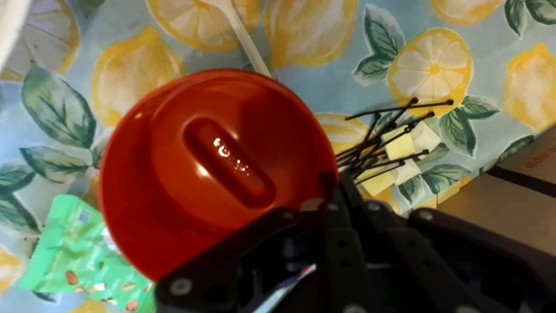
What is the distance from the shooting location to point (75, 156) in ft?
0.76

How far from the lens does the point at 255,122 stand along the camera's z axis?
19.7cm

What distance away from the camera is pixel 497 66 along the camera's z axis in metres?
0.28

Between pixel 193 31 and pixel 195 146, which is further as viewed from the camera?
pixel 193 31

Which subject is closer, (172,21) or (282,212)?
(282,212)

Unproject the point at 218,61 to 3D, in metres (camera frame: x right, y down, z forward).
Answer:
(-0.044, -0.069, 0.230)

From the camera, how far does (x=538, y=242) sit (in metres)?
0.22

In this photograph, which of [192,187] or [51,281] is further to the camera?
[51,281]

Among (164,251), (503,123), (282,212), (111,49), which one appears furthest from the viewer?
(503,123)

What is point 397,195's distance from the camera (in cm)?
26.7

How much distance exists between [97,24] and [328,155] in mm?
177

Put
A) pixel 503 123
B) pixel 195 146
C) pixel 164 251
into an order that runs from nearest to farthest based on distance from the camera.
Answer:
pixel 164 251 → pixel 195 146 → pixel 503 123

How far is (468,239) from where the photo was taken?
0.348 ft

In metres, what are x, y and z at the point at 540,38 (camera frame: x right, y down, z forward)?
(0.227, -0.103, 0.278)

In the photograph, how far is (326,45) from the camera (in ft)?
0.79

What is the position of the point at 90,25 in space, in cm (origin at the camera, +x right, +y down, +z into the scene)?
(-12.7, -8.8, 21.4)

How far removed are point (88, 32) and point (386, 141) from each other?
0.23 metres

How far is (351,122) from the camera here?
264mm

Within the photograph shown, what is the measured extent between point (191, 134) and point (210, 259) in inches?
4.53

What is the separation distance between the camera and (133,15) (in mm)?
216

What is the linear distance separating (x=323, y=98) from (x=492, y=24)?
6.23 inches

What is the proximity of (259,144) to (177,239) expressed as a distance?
0.08 metres

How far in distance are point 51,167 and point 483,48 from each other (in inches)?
13.89
